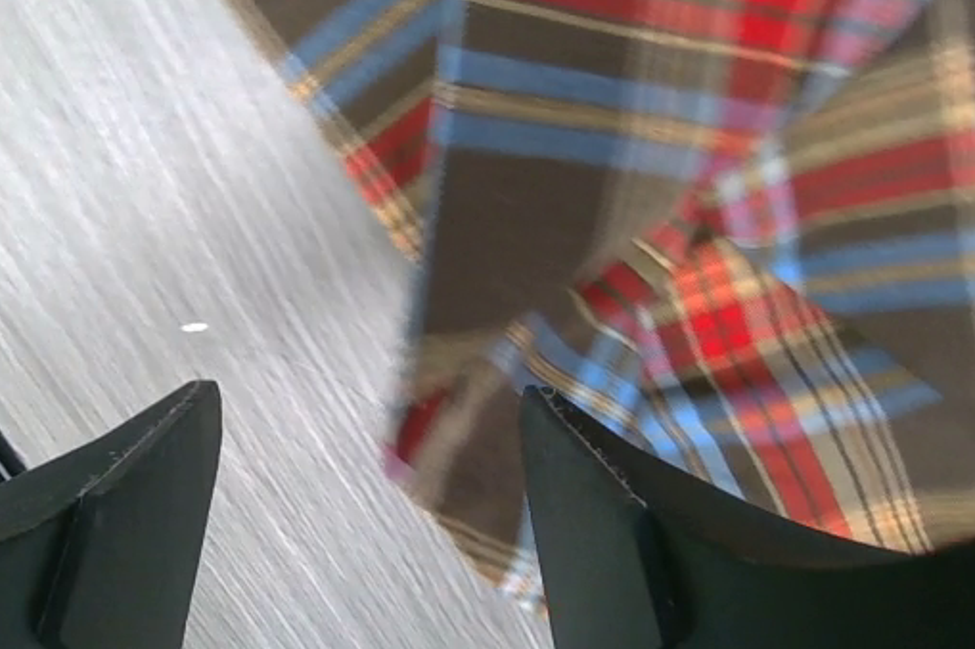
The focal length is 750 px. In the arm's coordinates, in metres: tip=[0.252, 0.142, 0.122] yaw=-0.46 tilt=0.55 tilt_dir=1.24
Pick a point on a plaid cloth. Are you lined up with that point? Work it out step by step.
Plaid cloth: at (788, 236)
Spot straight below the gripper: (397, 257)
Gap right in the picture ≈ 0.119 m
Gap up in the picture ≈ 0.015 m
Picture right, in the arm's axes = (cos(yaw), sin(yaw)) = (cos(-0.46), sin(-0.46)) = (0.896, -0.444)
Picture up, in the arm's axes = (-sin(yaw), cos(yaw)) = (0.444, 0.896)
Move = gap right × picture right + gap up × picture up = 0.119 × (0.896, -0.444) + 0.015 × (0.444, 0.896) = (0.113, -0.039) m
Target = tip + move = (0.252, 0.142) + (0.113, -0.039) = (0.365, 0.103) m
Length of the move = √(0.113² + (-0.039)²) = 0.120 m
Lined up (within 0.02 m)? 0.120 ≥ 0.02, so no
